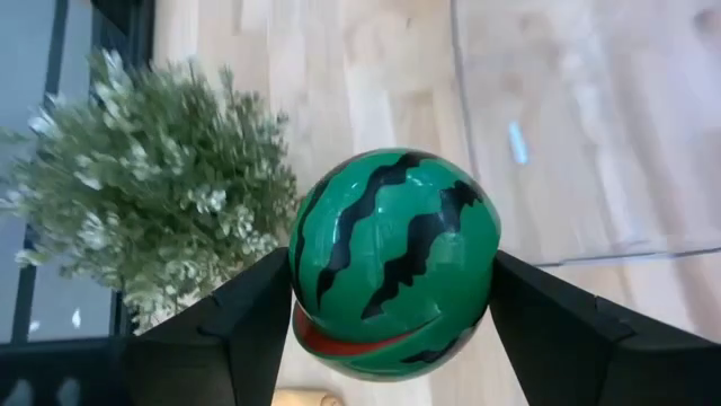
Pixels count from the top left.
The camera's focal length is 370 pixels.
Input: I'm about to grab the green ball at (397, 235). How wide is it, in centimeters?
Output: 5.3 cm
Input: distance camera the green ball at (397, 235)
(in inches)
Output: 3.4 in
